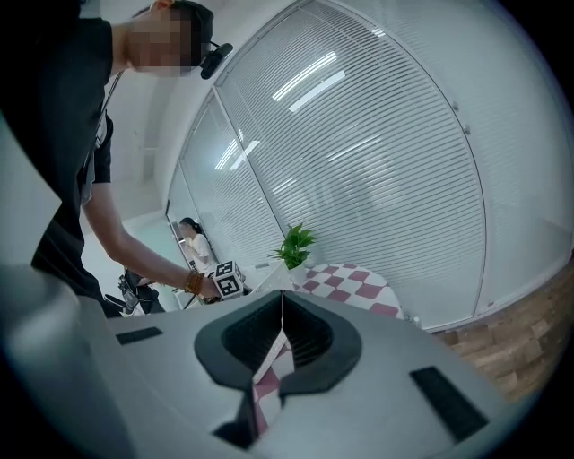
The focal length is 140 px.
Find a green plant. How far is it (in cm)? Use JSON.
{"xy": [298, 239], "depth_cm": 66.2}
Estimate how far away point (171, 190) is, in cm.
184.4
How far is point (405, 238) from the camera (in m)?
0.48
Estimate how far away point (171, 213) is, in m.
2.39
